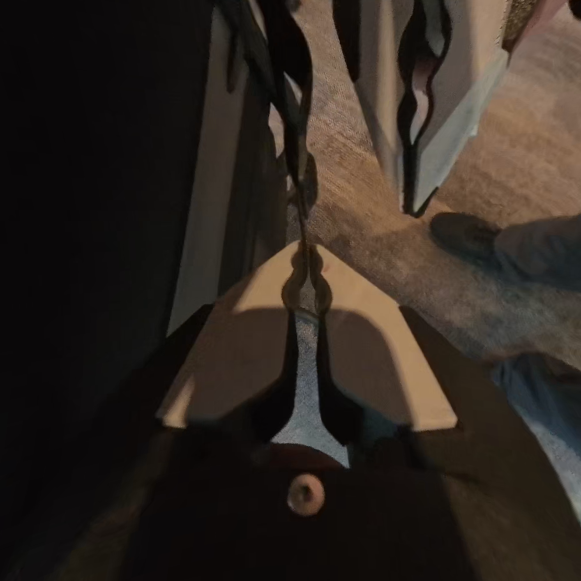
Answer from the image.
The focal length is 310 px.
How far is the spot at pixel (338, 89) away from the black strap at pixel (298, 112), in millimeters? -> Roughly 972 mm
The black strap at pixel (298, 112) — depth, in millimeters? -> Roughly 158 mm
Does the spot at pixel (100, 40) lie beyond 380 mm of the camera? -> Nope
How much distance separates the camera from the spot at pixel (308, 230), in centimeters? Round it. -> Roughly 91 cm
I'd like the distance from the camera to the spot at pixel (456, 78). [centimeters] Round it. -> Roughly 11 cm
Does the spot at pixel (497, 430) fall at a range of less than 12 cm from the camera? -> Yep
